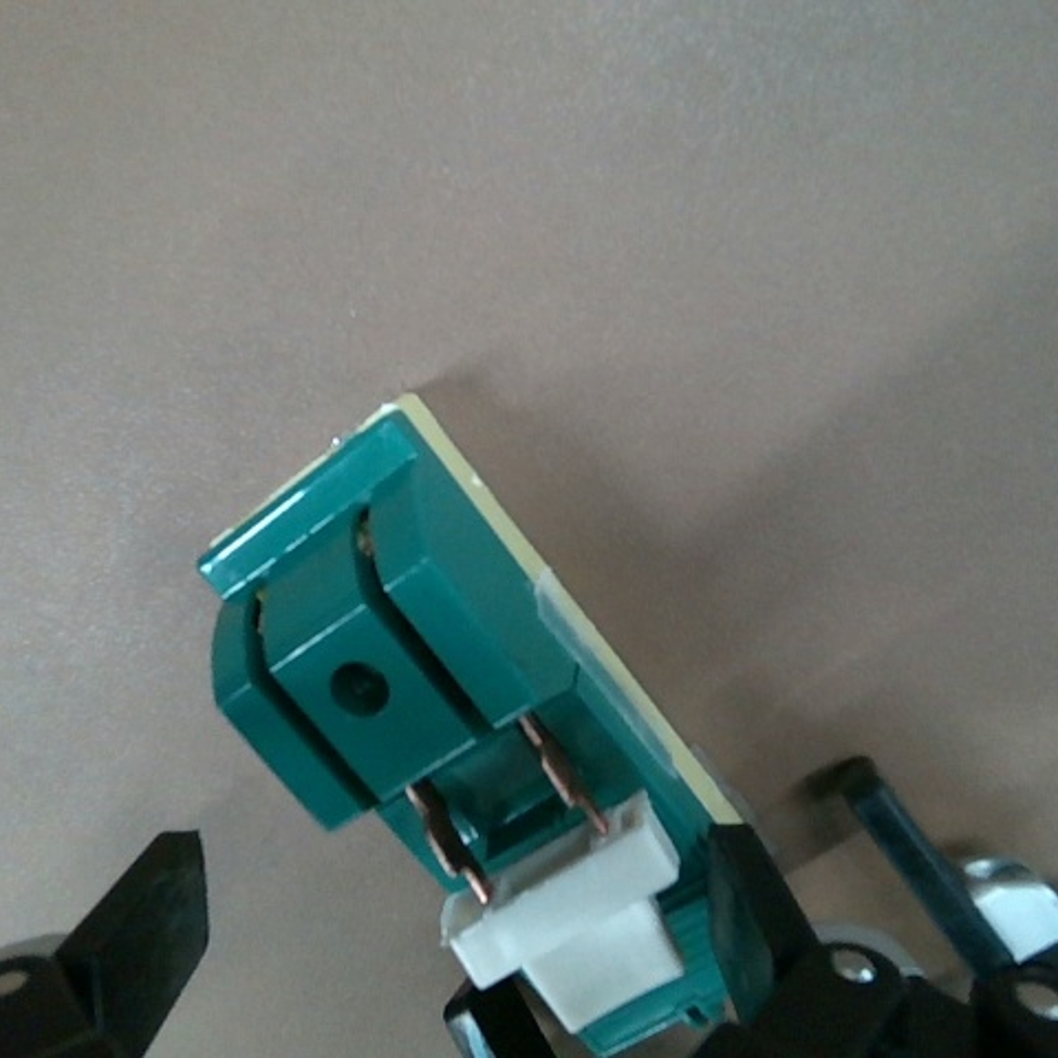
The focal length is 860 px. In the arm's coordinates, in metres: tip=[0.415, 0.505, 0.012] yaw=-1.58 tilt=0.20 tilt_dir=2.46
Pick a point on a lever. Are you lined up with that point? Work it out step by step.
Lever: at (571, 937)
Spot straight below the gripper: (456, 843)
Error right in the picture: about 0.024 m
Error up in the picture: about 0.005 m, ignoring height (the point only appears below the landing spot because of the viewpoint)
Picture right, in the arm's axes = (cos(yaw), sin(yaw)) = (cos(-1.58), sin(-1.58)) = (-0.009, -1.000)
Picture up, in the arm's axes = (-sin(yaw), cos(yaw)) = (1.000, -0.009)
Move = error right * picture right + error up * picture up = 0.024 * (-0.009, -1.000) + 0.005 * (1.000, -0.009) = (0.005, -0.024) m
New position = tip + move = (0.415, 0.505) + (0.005, -0.024) = (0.420, 0.481) m
Length of the move = sqrt(0.005^2 + (-0.024)^2) = 0.025 m
Lined up (within 0.02 m)? 0.025 >= 0.02, so no
